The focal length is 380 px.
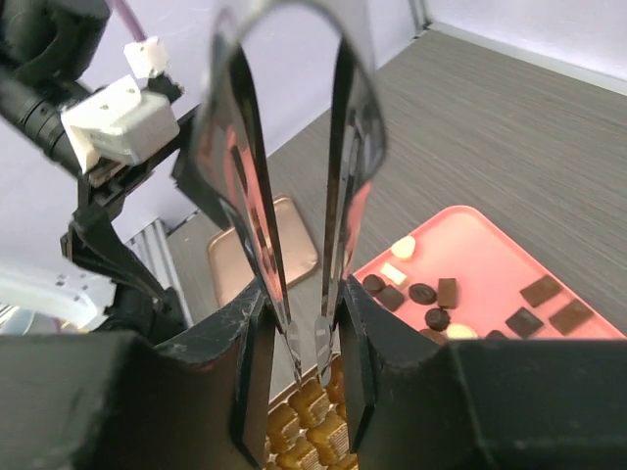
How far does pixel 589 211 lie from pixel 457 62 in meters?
0.381

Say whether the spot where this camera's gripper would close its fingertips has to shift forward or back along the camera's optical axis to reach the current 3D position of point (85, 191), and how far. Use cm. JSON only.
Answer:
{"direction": "forward", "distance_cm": 12.8}

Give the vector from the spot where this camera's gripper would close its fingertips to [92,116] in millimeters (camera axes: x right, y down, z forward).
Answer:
(-127, -87, 72)

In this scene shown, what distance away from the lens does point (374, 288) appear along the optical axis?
1.666 feet

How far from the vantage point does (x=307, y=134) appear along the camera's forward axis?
77.2 cm

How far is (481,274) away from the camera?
46.7 cm

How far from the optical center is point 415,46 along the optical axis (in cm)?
77.3

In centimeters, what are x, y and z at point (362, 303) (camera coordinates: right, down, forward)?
(1.3, 1.9, 10.7)

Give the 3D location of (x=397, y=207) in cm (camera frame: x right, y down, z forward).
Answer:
(12.4, -4.1, 58.1)

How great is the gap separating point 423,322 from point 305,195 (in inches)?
12.42

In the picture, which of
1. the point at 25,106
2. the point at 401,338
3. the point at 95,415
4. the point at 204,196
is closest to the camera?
the point at 95,415

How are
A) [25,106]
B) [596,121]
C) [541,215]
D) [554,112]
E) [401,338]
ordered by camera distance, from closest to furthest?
[401,338]
[25,106]
[541,215]
[596,121]
[554,112]

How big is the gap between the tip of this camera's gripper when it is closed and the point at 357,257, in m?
0.421

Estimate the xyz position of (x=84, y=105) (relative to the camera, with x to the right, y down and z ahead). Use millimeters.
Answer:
(-137, -77, 226)

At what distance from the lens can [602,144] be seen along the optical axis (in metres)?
0.492

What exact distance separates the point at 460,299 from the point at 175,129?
37.3 centimetres

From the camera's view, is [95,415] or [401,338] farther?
[401,338]

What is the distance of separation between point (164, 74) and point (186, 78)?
51.6cm

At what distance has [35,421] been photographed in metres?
0.030

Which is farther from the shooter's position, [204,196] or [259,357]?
[204,196]

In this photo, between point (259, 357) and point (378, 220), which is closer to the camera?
point (259, 357)

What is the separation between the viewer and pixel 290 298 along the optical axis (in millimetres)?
578

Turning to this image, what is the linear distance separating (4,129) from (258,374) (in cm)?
76.1

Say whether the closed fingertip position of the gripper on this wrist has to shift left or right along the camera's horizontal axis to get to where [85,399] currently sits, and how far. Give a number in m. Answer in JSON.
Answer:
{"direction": "left", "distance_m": 0.016}

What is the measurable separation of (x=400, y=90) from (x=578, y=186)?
1.200 feet

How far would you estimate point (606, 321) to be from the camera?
0.378 meters

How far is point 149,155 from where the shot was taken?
0.239m
